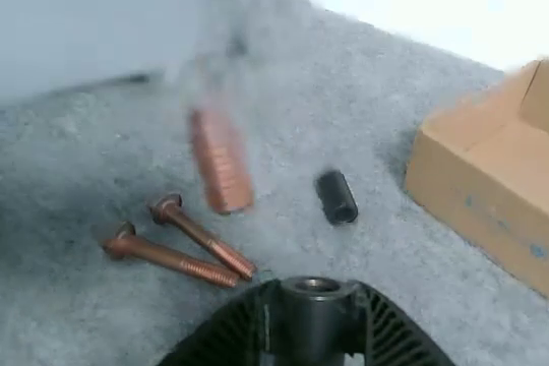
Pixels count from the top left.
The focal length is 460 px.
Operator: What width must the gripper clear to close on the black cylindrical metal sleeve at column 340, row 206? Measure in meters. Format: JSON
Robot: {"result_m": 0.018}
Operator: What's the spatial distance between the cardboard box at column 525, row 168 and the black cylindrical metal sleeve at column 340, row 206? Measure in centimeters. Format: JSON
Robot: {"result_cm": 15.0}
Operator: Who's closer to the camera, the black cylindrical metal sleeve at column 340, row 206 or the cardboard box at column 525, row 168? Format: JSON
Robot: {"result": "black cylindrical metal sleeve"}
